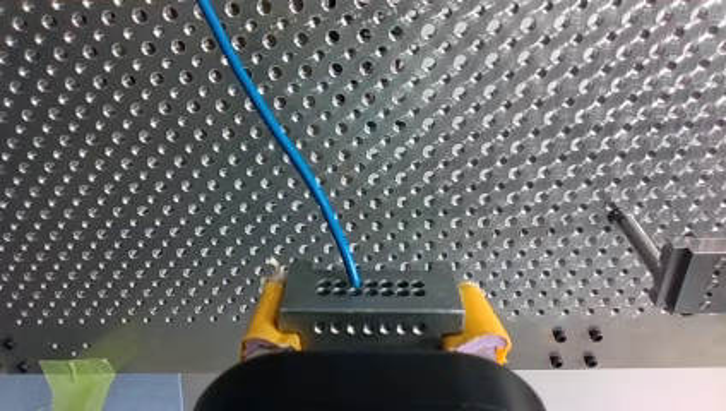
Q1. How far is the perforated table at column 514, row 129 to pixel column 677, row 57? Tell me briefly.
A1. ~10.5 cm

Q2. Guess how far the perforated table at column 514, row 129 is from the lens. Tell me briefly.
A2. Around 35.0 cm.

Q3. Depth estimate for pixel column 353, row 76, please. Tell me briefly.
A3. Looks like 33.7 cm.

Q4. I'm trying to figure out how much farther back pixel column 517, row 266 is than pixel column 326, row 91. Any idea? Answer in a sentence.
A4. Pixel column 517, row 266 is farther by 6.4 cm.

